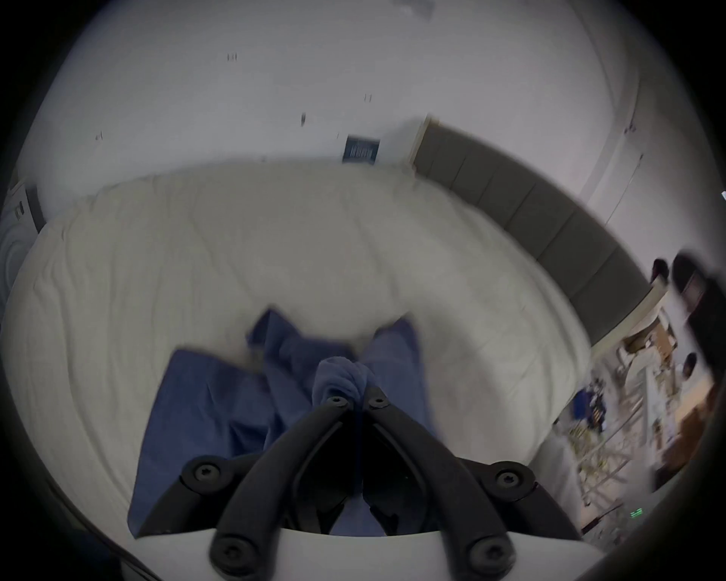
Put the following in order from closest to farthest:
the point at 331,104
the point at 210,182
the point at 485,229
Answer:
the point at 210,182, the point at 485,229, the point at 331,104

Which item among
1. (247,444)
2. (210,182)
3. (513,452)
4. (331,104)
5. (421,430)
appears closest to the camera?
(421,430)

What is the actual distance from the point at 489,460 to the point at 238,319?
40.4 cm

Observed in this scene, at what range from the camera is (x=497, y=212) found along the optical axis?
629mm

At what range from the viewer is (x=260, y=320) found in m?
0.241

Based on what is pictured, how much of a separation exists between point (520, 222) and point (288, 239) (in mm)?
688

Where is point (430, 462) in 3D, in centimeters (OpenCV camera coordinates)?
(2.0, 5.1, 5.0)

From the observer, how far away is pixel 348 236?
1.439ft

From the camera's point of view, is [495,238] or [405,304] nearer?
[405,304]

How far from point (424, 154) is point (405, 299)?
88.9 cm

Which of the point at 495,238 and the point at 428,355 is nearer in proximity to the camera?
the point at 428,355

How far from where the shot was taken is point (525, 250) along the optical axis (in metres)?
0.560

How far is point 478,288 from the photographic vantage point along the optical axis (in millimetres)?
435

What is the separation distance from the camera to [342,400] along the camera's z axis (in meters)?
0.089

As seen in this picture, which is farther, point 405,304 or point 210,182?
point 210,182

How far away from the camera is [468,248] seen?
527 millimetres

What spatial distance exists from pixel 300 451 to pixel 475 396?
1.007 feet

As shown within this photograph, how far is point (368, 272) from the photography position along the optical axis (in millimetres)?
383

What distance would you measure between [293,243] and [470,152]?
775 mm

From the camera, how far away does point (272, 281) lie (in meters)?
0.315

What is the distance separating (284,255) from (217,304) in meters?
0.145

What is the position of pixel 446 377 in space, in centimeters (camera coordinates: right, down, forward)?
(12.1, 12.5, 28.3)

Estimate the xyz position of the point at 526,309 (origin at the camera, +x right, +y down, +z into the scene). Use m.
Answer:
(0.403, 0.044, 0.431)
